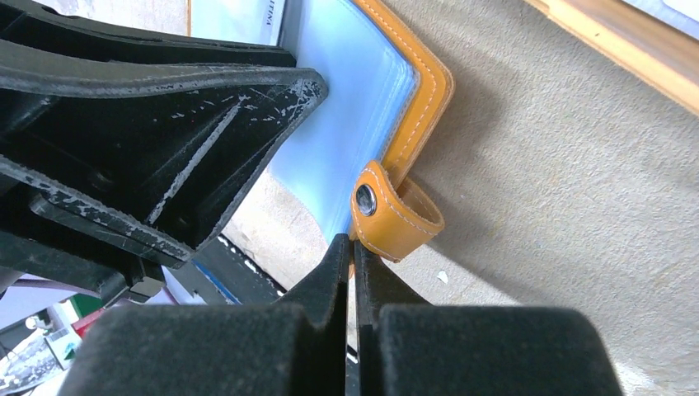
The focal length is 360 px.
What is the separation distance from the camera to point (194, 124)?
0.114m

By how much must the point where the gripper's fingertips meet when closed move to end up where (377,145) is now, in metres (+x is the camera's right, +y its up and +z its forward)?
(0.009, 0.035, -0.030)

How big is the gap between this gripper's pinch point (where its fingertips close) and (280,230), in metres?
0.091

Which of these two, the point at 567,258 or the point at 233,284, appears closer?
the point at 567,258

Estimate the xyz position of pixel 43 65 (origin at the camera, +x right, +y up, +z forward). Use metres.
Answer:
(-0.070, 0.031, 0.080)

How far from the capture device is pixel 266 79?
0.391ft

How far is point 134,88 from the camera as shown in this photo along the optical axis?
92 millimetres

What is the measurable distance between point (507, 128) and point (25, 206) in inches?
5.52

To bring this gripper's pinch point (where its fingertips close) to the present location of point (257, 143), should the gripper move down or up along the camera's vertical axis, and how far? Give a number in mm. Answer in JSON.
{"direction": "up", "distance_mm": 38}

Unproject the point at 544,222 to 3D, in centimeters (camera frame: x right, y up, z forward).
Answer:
(6.1, -0.6, 11.6)

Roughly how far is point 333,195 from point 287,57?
0.059 m

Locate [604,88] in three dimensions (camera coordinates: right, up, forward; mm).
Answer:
(65, 30, 92)

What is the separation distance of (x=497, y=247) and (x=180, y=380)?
12.1 cm

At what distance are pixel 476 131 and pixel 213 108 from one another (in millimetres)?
86

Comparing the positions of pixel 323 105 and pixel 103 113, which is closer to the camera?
pixel 103 113

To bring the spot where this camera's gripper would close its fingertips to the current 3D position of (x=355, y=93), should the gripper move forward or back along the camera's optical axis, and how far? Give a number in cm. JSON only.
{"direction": "back", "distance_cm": 2.7}

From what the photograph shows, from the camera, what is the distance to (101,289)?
11.1cm

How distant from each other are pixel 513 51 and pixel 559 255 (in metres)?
0.066

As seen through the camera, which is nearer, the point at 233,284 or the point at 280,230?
the point at 280,230

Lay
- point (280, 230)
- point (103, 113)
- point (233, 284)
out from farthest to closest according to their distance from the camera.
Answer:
1. point (233, 284)
2. point (280, 230)
3. point (103, 113)

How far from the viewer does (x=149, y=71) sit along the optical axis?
97mm

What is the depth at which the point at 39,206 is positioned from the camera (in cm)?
8.8

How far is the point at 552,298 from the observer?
0.409ft

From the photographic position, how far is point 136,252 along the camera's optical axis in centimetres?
11.3

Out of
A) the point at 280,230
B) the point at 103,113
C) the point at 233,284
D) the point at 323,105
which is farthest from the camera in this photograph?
the point at 233,284

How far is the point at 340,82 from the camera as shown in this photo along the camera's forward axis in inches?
5.03

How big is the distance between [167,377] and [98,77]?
0.086 meters
